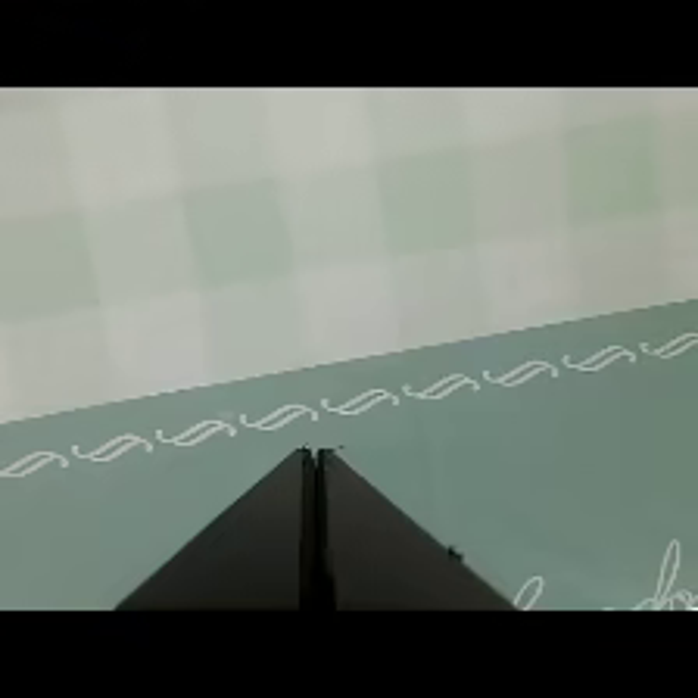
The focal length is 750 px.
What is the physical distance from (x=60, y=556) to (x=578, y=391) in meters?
0.23

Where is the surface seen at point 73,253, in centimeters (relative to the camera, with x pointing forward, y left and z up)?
(29.3, 9.9, 4.2)

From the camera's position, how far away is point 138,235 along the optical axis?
294mm

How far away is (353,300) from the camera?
306mm

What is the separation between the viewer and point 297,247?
30.0 cm

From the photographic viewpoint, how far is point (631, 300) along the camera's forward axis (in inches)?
12.43

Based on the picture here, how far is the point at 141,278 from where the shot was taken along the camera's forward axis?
0.30m

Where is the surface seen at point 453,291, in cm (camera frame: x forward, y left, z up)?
(30.9, -5.3, 2.9)

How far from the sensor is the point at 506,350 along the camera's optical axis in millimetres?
314

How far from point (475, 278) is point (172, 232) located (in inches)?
4.87

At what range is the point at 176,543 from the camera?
314mm

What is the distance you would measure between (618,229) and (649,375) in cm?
6.4

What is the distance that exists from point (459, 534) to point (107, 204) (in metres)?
0.20

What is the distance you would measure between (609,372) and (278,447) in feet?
0.47

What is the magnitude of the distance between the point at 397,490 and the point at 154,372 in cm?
11.3

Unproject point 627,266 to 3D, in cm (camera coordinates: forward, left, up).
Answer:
(31.3, -12.7, 4.0)

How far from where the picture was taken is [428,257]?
0.30 metres

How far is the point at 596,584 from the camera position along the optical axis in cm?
33.2
